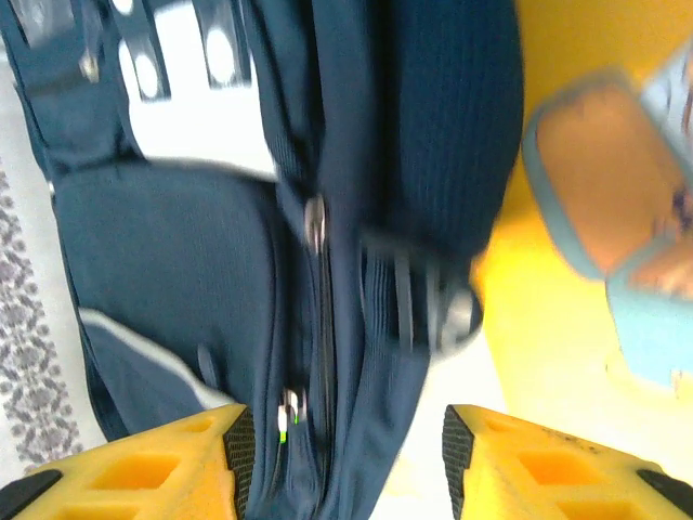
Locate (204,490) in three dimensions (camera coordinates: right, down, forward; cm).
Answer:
(-2.2, 3.5, 6.5)

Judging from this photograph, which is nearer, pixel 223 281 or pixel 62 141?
pixel 223 281

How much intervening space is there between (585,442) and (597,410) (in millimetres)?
64

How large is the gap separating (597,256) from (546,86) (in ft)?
0.158

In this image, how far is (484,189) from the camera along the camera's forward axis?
10.9 cm

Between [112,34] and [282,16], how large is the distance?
0.383ft

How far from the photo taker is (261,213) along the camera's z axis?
0.504 ft

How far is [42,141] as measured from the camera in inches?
11.16

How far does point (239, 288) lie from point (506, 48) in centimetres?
12.7

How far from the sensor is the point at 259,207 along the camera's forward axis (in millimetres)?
154

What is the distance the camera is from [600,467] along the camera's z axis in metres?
0.064

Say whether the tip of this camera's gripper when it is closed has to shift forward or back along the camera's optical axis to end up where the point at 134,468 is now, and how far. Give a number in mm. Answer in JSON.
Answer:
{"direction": "back", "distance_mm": 23}

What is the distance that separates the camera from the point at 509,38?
0.320 feet

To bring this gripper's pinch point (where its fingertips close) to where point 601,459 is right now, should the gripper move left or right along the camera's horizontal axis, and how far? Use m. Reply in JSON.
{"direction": "right", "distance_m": 0.039}

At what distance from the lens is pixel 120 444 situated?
0.072 m

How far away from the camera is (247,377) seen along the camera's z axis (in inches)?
7.43

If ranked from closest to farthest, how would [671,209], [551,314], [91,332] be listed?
[671,209]
[551,314]
[91,332]

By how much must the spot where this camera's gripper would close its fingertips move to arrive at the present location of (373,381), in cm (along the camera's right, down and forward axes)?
(0.8, 0.4, 4.9)

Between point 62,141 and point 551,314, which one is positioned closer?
point 551,314

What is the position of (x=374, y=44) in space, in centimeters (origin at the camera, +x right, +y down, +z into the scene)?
(0.7, -5.7, 11.0)

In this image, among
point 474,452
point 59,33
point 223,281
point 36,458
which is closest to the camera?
point 474,452

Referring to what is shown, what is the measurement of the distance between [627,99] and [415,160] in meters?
0.053

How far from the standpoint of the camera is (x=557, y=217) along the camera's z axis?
0.120m

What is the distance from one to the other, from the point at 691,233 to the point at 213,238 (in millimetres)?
158

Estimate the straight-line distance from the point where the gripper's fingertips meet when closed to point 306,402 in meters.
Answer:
0.081

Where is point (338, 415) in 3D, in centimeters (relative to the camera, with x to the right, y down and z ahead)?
(-0.3, 5.6, 15.8)
